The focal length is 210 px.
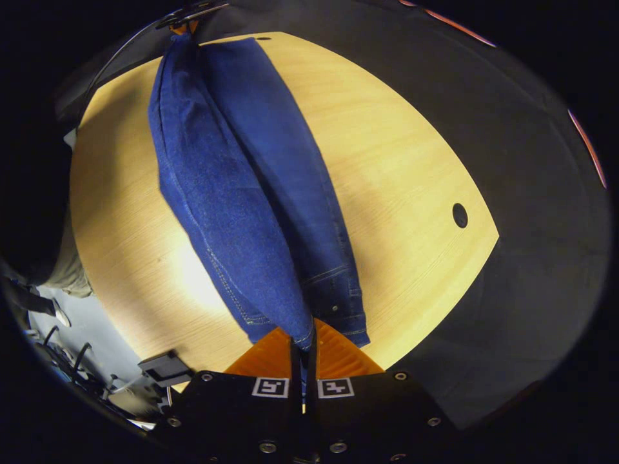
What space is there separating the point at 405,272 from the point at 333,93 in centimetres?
39.5

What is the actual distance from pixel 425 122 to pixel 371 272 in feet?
1.482

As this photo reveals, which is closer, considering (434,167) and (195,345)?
(195,345)

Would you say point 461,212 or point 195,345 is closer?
point 195,345

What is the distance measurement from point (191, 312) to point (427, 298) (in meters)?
0.358

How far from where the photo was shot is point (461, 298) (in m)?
0.320

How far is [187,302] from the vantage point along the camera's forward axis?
0.210m

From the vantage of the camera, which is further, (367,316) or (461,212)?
(461,212)

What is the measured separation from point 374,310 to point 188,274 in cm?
25.6

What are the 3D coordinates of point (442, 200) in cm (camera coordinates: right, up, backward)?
(26.1, 7.2, -34.0)

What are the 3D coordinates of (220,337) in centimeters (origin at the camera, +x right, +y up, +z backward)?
(-11.1, -15.1, -21.1)

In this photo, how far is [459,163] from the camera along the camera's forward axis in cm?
40.0

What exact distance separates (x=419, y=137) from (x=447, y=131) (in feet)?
0.519

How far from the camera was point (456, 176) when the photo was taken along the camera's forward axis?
0.379m

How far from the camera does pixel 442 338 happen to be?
329 millimetres

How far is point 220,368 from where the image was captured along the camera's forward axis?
19.9cm

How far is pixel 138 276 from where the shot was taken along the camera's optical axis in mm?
197

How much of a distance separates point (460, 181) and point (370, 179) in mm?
280

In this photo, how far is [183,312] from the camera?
206 millimetres

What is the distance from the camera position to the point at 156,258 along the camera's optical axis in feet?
0.682

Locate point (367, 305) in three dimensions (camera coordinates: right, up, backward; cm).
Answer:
(8.3, -11.6, -26.6)
